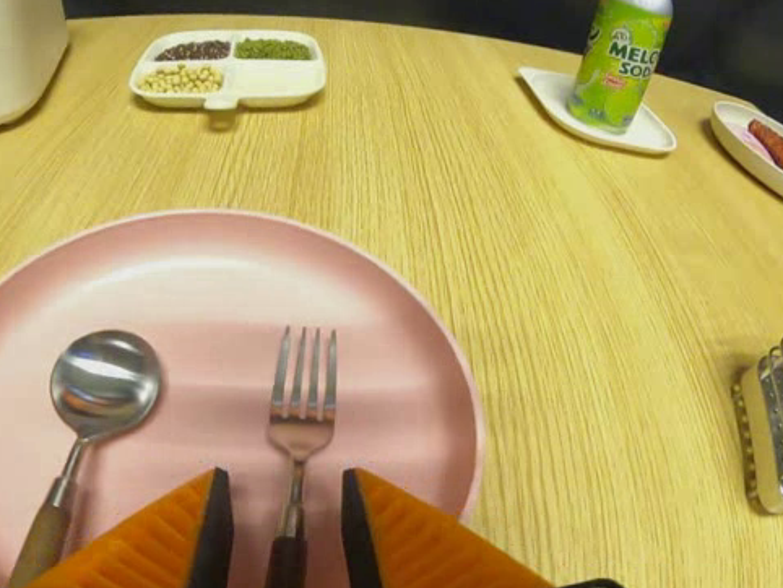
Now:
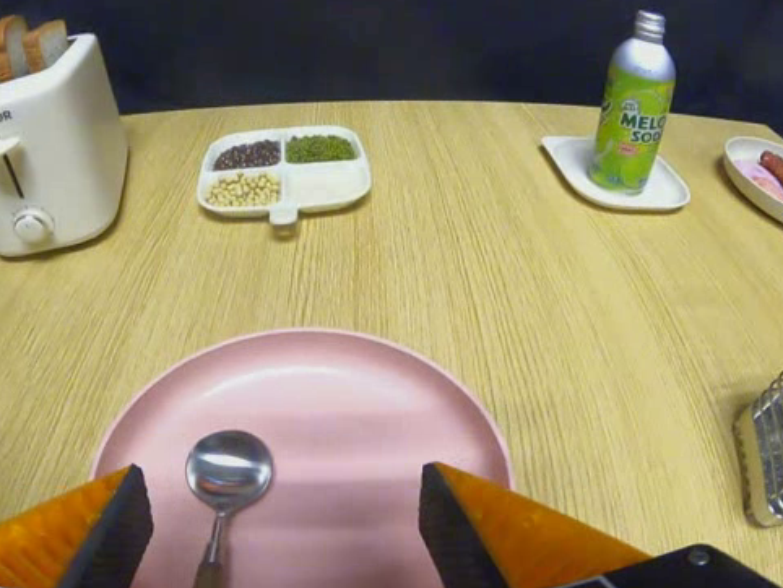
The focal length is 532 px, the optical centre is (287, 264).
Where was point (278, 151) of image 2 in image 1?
[227, 49]
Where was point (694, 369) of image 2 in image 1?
[686, 319]
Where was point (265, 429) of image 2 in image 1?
[160, 334]
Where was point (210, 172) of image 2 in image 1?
[149, 63]
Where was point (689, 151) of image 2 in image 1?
[675, 109]
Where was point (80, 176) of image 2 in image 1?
[2, 52]
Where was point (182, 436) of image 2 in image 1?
[53, 334]
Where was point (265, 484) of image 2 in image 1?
[149, 406]
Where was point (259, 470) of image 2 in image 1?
[142, 386]
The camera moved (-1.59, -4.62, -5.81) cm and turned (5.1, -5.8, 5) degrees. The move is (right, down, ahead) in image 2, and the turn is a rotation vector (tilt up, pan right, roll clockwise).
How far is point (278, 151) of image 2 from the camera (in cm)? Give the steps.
Same point in image 1: (227, 49)
Lens distortion: too large to triangulate
Estimated depth ≈ 51.1 cm
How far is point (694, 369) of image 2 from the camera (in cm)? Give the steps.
Same point in image 1: (686, 319)
Lens distortion: too large to triangulate
Estimated depth ≈ 27.0 cm
